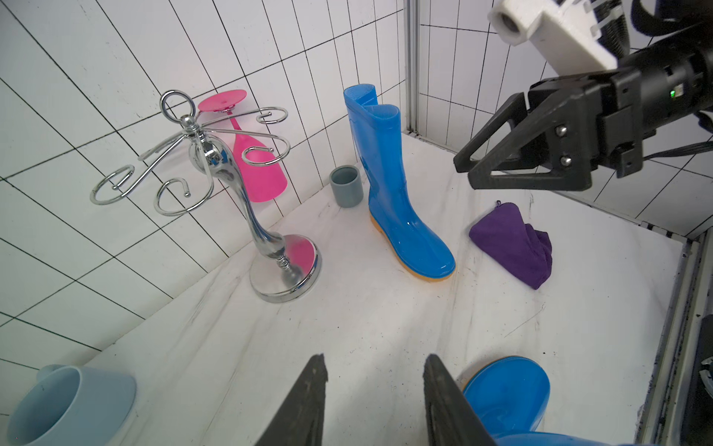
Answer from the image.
Please tell me the depth of the boot located at 422,251 as seen from the camera. 45.7 centimetres.
Before grasping the boot located at 422,251, should you move the gripper right? Yep
